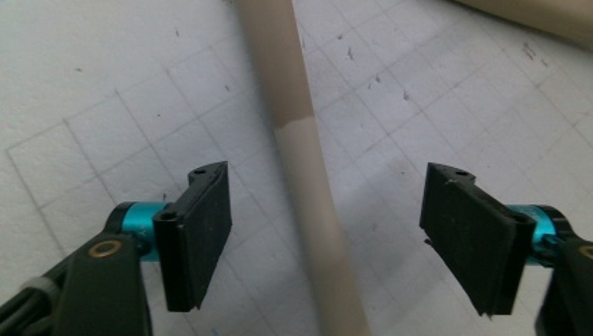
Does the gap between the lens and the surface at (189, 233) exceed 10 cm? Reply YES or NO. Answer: NO.
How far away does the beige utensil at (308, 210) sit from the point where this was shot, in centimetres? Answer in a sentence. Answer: The beige utensil at (308, 210) sits 11.0 cm from the camera.
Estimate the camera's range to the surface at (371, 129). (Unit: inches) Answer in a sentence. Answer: The estimated depth of the surface at (371, 129) from the camera is 4.9 in.
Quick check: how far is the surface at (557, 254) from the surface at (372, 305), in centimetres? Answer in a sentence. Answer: As the crow flies, the surface at (557, 254) to the surface at (372, 305) is 6.0 cm.
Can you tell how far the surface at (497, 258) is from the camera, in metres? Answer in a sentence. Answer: Seen from the camera, the surface at (497, 258) lies at a depth of 0.064 m.
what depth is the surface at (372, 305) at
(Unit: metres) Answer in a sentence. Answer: The camera sees the surface at (372, 305) at a depth of 0.106 m.
